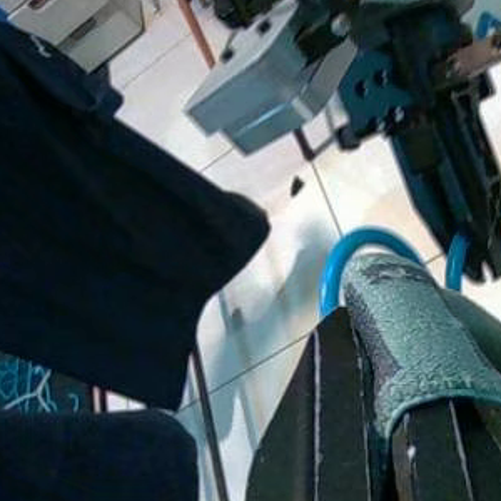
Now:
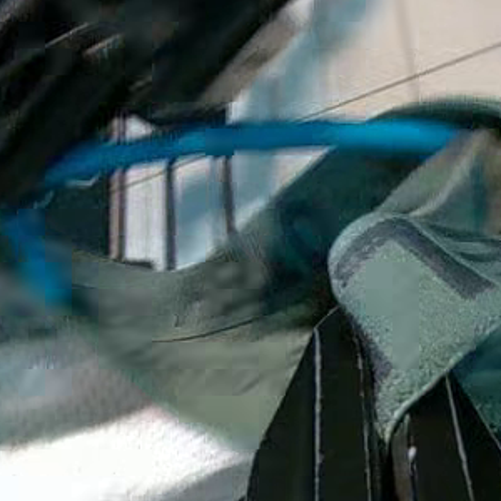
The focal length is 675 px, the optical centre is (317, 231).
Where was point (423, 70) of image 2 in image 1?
hidden
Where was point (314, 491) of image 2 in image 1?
on the gripper
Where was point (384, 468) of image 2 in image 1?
on the gripper
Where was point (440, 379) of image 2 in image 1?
on the gripper
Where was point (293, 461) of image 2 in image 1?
on the gripper
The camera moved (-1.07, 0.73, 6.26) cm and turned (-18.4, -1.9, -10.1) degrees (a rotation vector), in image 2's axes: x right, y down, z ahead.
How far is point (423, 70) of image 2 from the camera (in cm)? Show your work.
Same point in image 1: hidden, so can't triangulate
Depth by eye ≈ 105.9 cm
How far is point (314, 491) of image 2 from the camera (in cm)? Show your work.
Same point in image 1: it moves with the camera, so can't triangulate
Depth by eye ≈ 6.9 cm
